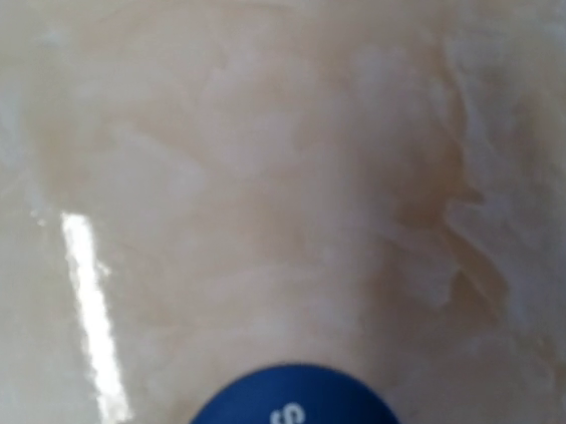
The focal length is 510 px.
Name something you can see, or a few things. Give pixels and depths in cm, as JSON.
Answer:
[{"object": "blue disc", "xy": [294, 411], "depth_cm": 9.2}]

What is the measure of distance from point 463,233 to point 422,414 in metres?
0.039

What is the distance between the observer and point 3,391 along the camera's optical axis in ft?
0.311

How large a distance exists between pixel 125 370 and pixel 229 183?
4.3cm

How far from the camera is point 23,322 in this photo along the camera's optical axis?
0.097 m

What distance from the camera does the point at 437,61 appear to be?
0.365 ft

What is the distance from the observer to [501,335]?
0.103m

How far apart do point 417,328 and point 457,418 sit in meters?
0.021

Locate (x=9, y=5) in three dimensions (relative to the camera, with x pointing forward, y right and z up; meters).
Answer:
(0.107, -0.065, 0.049)

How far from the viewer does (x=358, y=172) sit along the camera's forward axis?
106 millimetres

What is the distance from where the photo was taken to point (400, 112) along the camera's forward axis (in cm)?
10.9

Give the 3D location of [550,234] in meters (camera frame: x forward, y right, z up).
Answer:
(0.107, 0.060, -0.005)

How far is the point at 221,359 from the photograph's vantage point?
99mm

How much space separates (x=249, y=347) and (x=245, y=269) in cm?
1.6

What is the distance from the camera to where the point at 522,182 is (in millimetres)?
108
